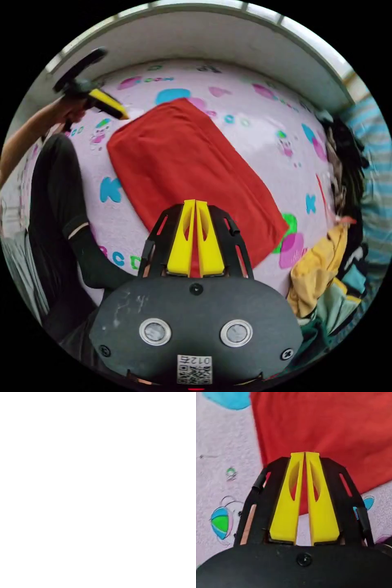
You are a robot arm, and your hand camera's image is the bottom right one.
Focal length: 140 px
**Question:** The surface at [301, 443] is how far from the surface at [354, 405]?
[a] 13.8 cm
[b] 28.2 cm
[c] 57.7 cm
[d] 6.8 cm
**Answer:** a

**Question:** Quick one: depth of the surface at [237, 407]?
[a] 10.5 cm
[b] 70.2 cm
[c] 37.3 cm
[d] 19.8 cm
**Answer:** d

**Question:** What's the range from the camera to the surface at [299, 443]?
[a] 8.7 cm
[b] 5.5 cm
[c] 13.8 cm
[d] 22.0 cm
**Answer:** d

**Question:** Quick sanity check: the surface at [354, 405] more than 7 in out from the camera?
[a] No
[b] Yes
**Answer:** b

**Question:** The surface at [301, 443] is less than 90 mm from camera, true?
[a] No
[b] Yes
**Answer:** a

